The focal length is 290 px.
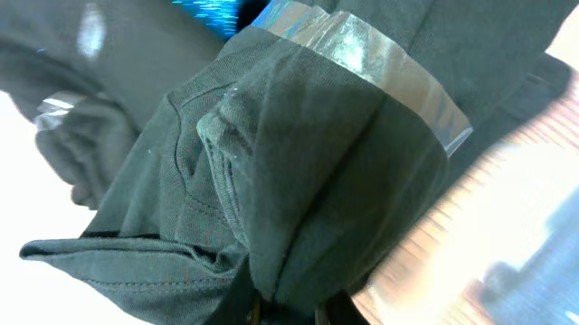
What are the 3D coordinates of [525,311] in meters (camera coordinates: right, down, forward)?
(0.131, 0.083, 0.160)

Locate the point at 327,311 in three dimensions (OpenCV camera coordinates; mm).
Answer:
(8, 30, 58)

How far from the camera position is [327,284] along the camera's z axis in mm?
68

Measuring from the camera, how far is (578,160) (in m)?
0.17

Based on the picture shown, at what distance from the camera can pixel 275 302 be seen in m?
0.07

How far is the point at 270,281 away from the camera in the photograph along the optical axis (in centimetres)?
7.1

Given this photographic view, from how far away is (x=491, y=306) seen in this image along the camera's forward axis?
16.6cm

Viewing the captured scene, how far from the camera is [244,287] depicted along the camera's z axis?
0.07 meters

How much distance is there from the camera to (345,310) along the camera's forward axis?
58 mm

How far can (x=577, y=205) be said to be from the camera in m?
0.16

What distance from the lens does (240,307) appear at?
0.194 ft
